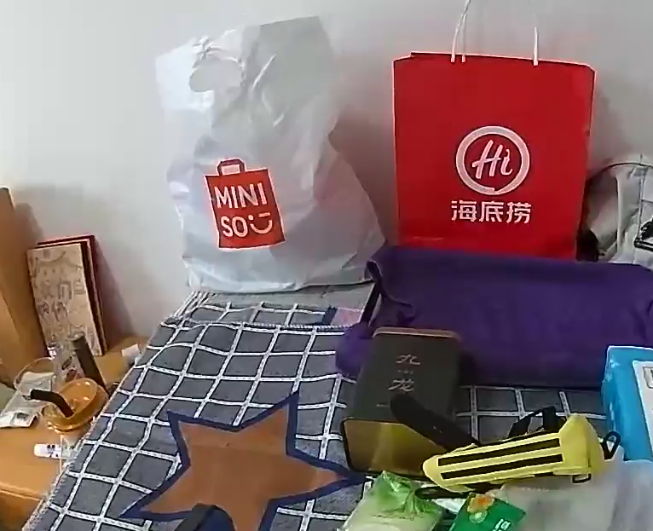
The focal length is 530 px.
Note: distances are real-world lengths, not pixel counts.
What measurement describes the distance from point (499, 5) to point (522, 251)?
33.2 centimetres

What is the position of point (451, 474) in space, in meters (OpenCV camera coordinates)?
(0.074, 0.128, 0.297)

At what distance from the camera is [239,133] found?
546 mm

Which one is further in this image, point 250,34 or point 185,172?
point 185,172

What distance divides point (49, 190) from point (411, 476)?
0.826 m

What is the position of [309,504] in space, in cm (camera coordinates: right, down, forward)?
(-1.9, 17.9, 37.2)

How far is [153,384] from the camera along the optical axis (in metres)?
0.520

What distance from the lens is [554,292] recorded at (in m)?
0.583

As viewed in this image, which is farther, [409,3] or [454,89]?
[409,3]

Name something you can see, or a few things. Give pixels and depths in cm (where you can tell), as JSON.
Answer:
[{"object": "white Miniso bag", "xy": [261, 170], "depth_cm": 55.5}, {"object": "red paper bag", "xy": [491, 152], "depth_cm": 57.8}, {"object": "folded purple fabric", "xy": [517, 314], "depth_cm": 55.5}, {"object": "wooden bedside shelf", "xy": [22, 459], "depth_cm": 68.3}, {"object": "small green tissue pack", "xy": [389, 528], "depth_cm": 31.0}, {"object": "dark tin", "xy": [404, 384]}]

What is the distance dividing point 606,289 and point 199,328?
487mm

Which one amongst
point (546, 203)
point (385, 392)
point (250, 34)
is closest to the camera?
point (385, 392)

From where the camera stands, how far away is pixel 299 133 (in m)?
0.545

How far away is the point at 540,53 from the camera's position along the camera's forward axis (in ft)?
2.033

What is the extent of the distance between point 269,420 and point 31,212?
0.734 meters

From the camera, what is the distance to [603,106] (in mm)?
628

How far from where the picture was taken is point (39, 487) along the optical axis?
25.00 inches

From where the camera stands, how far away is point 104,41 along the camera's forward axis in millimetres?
732
